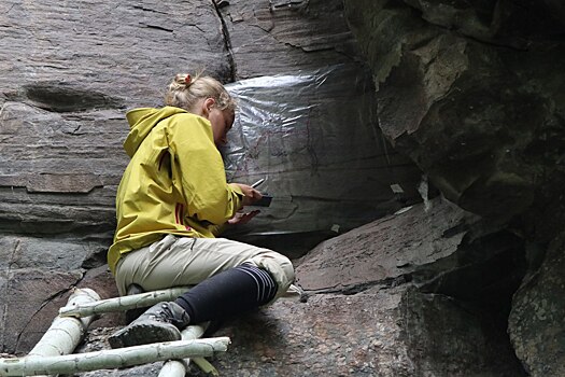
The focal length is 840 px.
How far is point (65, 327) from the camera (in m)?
2.980
